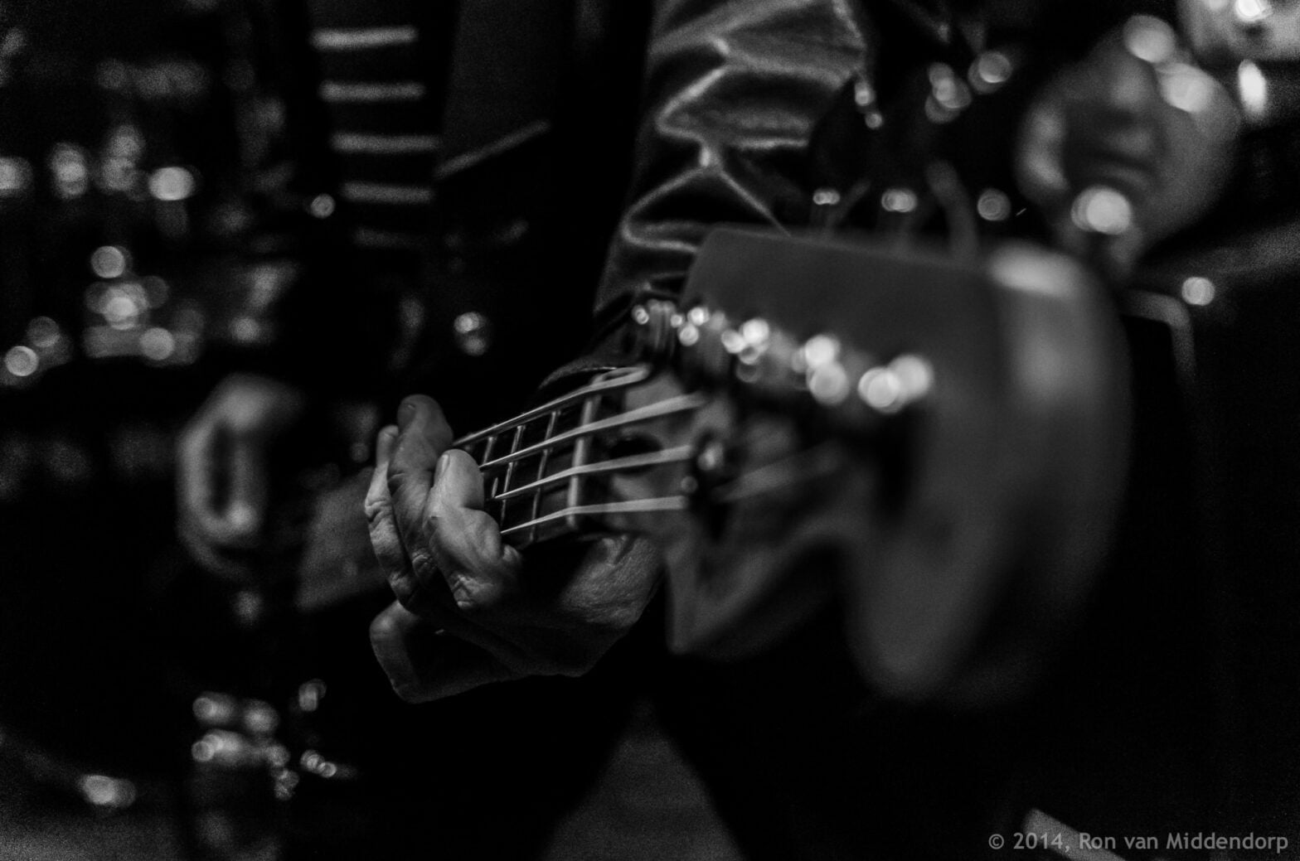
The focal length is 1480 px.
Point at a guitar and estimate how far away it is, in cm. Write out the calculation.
Location: (851, 452)
Opposite edges: (460, 447), (1121, 457)
Apparent size = sqrt((1121 - 460)**2 + (457 - 447)**2) = 661 px
Real size ~ 27.0 cm
Distance = focal length * real size / apparent size = 1480 * 27.0 / 661 = 60.5 cm
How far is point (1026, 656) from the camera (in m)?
0.562
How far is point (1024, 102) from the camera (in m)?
0.681
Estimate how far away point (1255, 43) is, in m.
0.846
